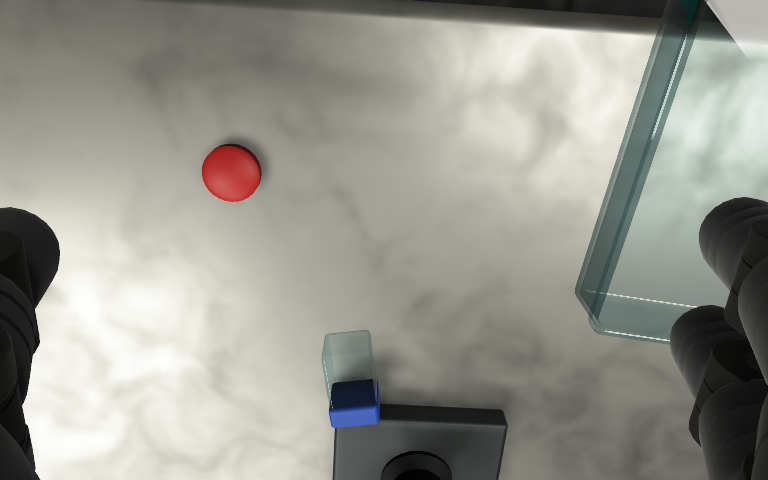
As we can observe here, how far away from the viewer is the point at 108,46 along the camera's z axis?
0.392 metres

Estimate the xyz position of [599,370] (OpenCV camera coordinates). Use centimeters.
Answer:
(17.6, 10.6, 48.9)

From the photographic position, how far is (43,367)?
48.3 cm

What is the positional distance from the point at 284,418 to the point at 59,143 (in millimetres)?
273

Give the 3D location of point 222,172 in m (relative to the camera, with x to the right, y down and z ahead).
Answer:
(-0.111, -0.046, 0.413)

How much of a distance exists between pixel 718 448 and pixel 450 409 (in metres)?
0.391

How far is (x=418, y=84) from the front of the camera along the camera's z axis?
403 millimetres

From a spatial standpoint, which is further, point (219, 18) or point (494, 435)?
point (494, 435)

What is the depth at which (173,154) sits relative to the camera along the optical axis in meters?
0.419

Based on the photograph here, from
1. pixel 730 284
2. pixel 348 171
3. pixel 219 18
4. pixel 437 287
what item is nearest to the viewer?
pixel 730 284

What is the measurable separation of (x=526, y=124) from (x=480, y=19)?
0.077m

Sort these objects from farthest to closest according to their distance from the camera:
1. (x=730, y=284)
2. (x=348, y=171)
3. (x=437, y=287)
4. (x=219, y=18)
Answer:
(x=437, y=287) > (x=348, y=171) > (x=219, y=18) > (x=730, y=284)

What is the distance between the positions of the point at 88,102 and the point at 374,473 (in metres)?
0.357

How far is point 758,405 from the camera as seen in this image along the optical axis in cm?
11.8

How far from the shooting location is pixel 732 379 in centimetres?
12.8

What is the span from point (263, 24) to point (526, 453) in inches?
15.91

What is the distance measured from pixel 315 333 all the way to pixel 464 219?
0.148 metres

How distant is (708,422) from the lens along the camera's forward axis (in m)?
0.125

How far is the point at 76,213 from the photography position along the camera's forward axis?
1.426ft

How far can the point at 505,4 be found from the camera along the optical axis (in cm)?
111.2

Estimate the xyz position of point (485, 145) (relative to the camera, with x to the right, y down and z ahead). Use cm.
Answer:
(7.1, -6.6, 41.9)

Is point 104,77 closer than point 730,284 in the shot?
No

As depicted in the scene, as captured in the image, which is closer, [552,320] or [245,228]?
[245,228]
